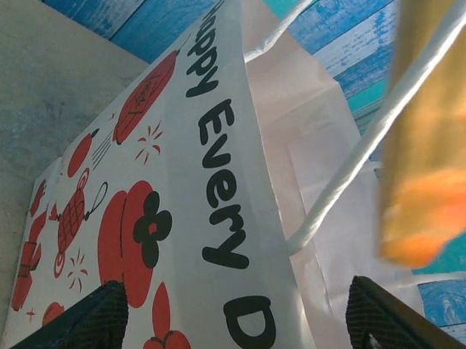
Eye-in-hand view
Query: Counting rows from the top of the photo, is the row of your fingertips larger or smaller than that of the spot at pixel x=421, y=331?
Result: smaller
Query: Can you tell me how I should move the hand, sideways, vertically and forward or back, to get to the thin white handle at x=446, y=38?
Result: 0.052 m right / 0.067 m up / 0.020 m forward
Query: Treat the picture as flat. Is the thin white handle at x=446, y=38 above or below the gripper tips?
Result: above
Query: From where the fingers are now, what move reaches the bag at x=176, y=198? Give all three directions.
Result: 0.024 m left / 0.008 m up / 0.043 m forward
